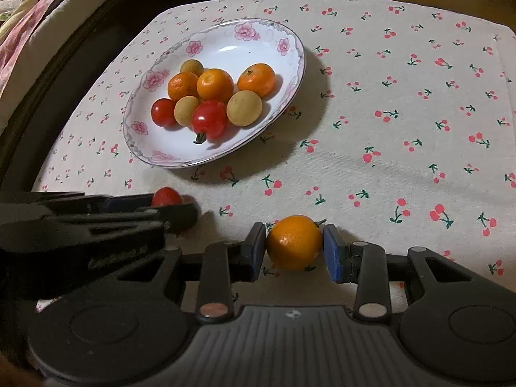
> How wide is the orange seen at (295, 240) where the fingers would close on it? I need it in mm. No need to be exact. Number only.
29
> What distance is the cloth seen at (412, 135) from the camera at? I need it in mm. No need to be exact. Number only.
194
